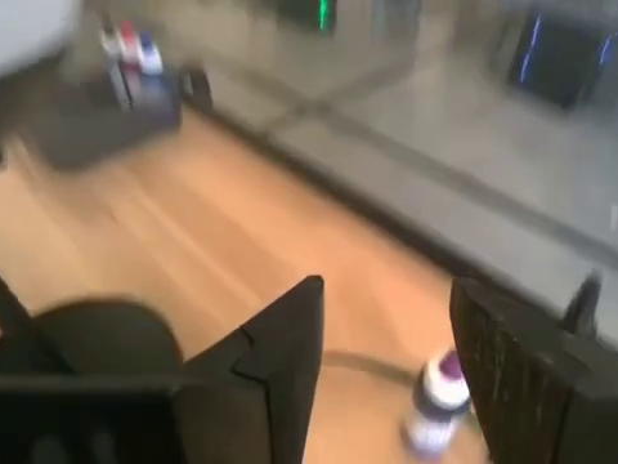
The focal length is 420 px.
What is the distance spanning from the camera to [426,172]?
1988 mm

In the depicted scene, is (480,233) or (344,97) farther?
(344,97)

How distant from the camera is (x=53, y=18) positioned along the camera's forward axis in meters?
0.148

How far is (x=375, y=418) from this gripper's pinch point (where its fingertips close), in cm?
23.5

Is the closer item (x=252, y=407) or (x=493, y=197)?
(x=252, y=407)

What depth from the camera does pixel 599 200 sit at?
180.1 cm

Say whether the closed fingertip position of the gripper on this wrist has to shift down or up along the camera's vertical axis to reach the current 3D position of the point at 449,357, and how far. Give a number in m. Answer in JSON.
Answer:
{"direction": "down", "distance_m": 0.053}

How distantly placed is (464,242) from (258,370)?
1697 mm

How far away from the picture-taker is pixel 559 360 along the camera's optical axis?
0.059 metres

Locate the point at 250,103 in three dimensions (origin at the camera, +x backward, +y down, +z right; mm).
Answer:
(-2514, -769, -344)

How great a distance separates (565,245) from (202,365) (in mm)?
1882

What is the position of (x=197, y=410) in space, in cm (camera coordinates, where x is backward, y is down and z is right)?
(-4.1, 1.7, -1.1)

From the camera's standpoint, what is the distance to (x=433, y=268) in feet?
1.347

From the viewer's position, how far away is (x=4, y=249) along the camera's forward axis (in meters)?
0.449

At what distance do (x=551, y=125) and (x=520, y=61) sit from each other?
1.702 ft

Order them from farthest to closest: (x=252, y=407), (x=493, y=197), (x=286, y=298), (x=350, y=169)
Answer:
(x=350, y=169), (x=493, y=197), (x=286, y=298), (x=252, y=407)

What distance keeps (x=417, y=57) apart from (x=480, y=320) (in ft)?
10.687

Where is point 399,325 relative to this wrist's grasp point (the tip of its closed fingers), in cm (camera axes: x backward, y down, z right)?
(-25.6, 6.5, 6.1)

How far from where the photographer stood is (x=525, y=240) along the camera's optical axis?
1.629 m

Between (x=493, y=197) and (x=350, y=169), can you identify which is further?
(x=350, y=169)

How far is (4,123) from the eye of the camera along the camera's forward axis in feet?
0.499

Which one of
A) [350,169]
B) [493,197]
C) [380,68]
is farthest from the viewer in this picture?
[380,68]

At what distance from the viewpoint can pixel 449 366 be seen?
22.7 cm

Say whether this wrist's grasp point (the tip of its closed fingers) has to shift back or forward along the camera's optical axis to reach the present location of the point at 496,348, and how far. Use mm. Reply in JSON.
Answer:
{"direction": "back", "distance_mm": 33}

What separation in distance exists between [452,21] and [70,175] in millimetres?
3397

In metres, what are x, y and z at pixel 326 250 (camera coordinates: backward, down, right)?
(-0.434, 0.019, 0.019)

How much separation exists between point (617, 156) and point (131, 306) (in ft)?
8.254
